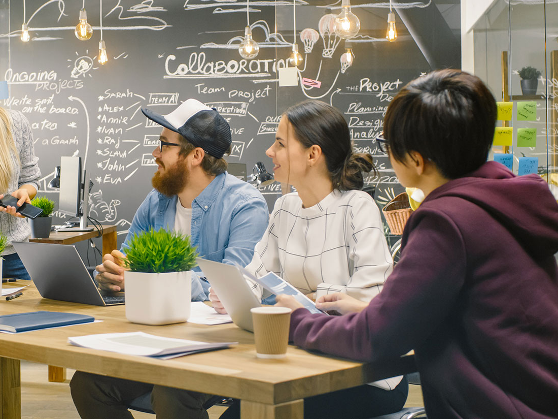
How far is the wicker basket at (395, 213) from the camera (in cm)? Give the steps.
Edges: (389, 201), (402, 234)
True size ~ 17.7 cm
Apparent size = sqrt((402 - 389)**2 + (234 - 201)**2) = 35 px
Focal length ~ 730 px
Depth = focal length * true size / apparent size = 730 * 17.7 / 35 = 369.2 cm
